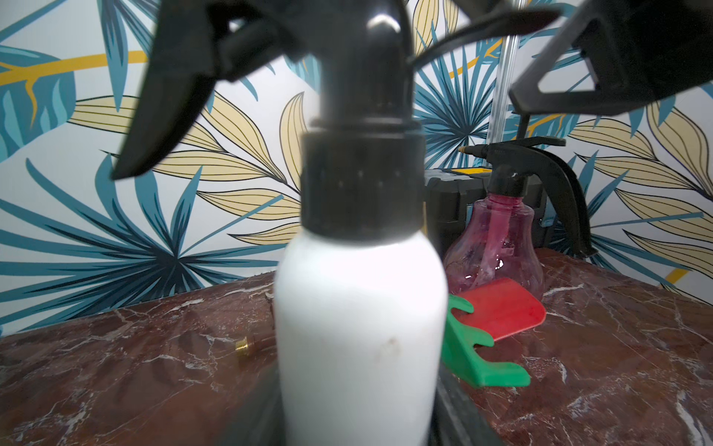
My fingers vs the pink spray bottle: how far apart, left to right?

right 8.1in

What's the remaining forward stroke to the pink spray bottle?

10.0in

